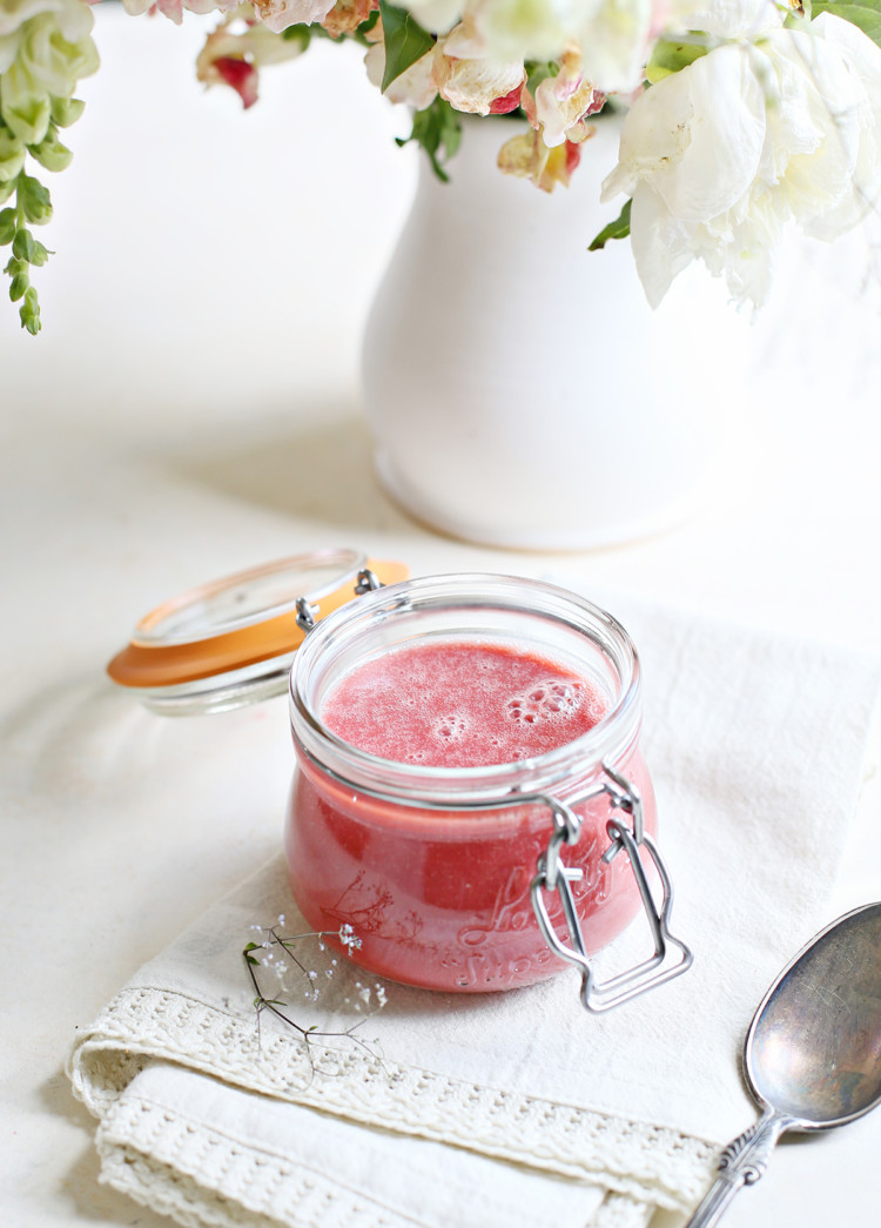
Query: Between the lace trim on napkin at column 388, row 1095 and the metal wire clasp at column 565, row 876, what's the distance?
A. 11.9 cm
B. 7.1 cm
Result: B. 7.1 cm
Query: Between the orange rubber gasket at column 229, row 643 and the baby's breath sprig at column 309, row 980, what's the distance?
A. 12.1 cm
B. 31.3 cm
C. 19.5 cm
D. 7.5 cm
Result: A. 12.1 cm
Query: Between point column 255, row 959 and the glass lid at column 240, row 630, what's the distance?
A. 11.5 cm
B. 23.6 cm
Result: A. 11.5 cm
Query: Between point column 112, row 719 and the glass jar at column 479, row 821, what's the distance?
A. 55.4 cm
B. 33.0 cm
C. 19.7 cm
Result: C. 19.7 cm
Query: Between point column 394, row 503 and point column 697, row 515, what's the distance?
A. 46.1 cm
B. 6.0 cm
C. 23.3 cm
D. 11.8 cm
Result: D. 11.8 cm
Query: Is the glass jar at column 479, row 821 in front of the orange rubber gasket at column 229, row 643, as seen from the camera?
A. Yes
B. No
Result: A. Yes
